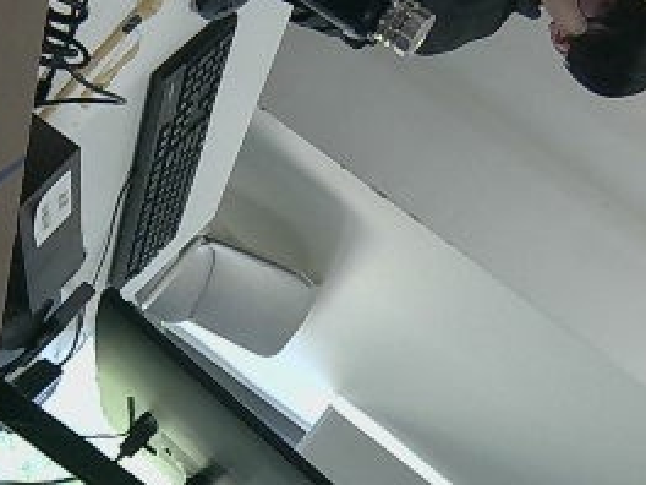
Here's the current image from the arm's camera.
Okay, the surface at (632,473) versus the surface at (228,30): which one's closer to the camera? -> the surface at (228,30)
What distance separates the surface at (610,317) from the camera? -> 2.40 m
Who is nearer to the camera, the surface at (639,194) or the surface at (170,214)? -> the surface at (170,214)
